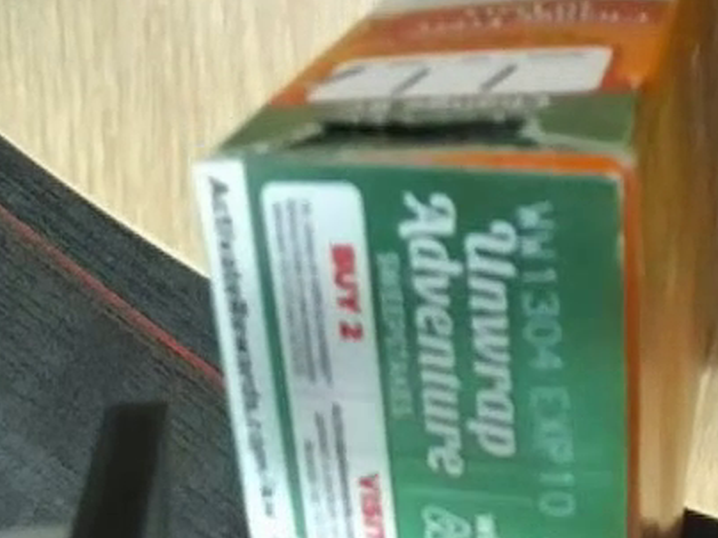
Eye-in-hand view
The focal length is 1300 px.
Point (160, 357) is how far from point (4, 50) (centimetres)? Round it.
96
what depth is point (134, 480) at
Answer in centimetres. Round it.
13
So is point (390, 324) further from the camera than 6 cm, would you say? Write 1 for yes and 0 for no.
1
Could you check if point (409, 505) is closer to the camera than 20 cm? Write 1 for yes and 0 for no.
1
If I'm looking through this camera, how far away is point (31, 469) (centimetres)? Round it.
133
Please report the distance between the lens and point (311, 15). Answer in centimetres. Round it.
27
